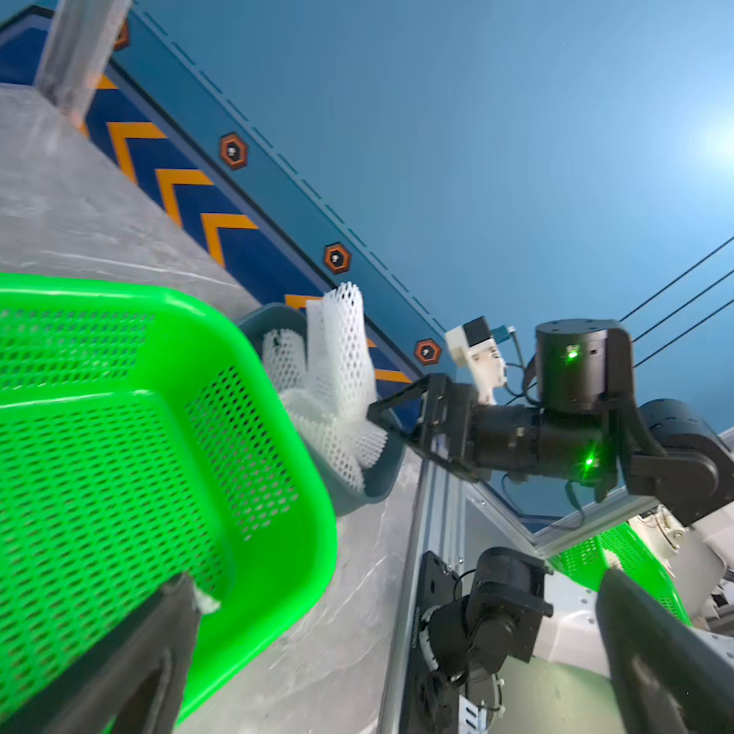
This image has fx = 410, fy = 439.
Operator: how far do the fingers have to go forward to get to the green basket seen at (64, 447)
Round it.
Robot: 19 cm
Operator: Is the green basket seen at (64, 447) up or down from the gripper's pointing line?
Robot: down
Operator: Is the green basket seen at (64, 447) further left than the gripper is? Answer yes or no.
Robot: yes
